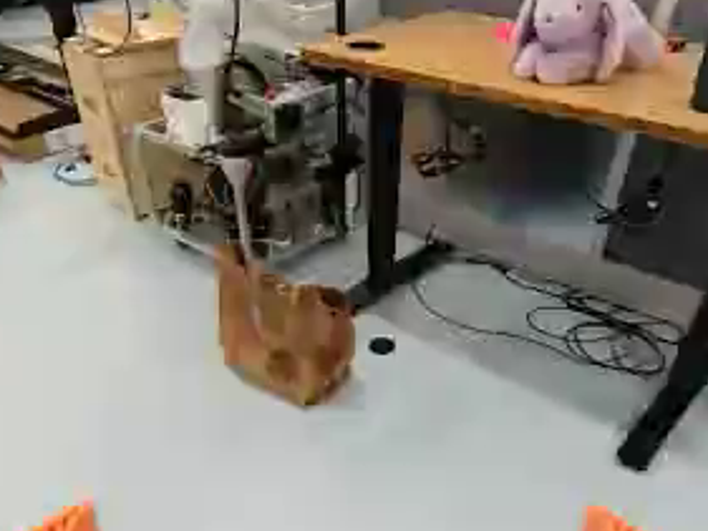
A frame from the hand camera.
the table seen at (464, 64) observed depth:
132 cm
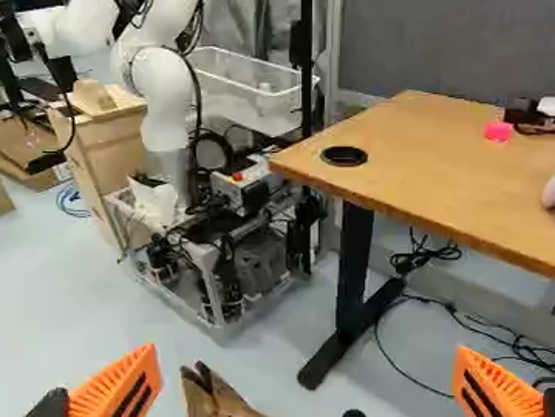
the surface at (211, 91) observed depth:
113 cm
